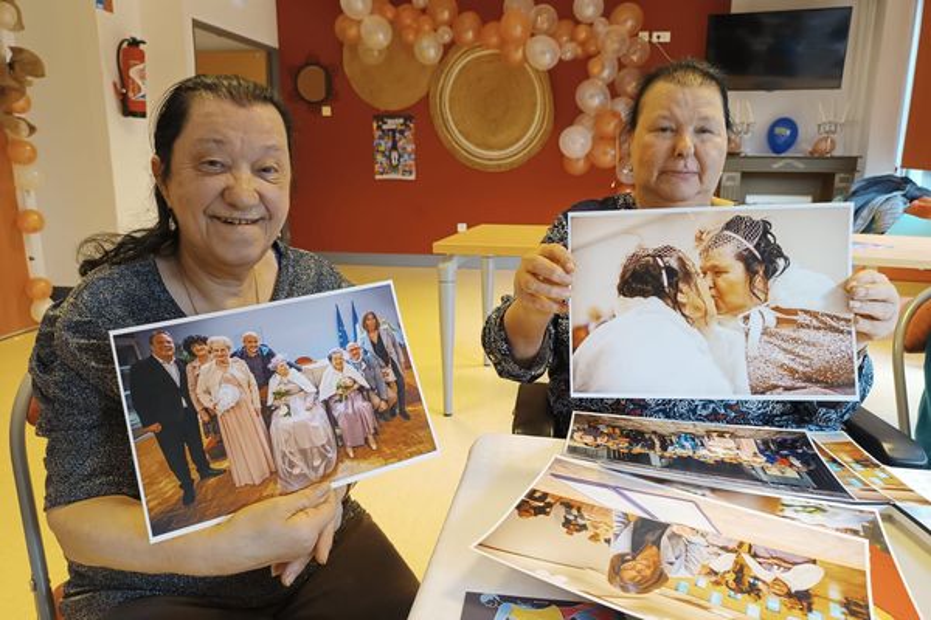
Prompt: Tell me if the photo of bride and groom is farther away than the held photograph at (269, 403). Return a boolean.
Response: True

Prompt: Tell me if point (663, 290) is farther away than point (688, 186). Return a boolean.
Response: False

Prompt: Camera distance of point (605, 380)?
Response: 100.6 centimetres.

